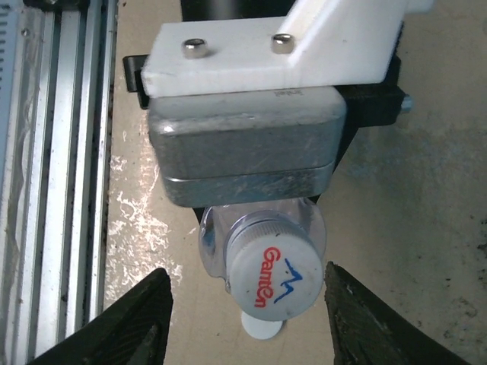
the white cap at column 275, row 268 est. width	3.0 cm
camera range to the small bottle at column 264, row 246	9.2 cm
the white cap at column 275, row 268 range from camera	9.4 cm
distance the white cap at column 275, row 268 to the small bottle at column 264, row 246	0.8 cm
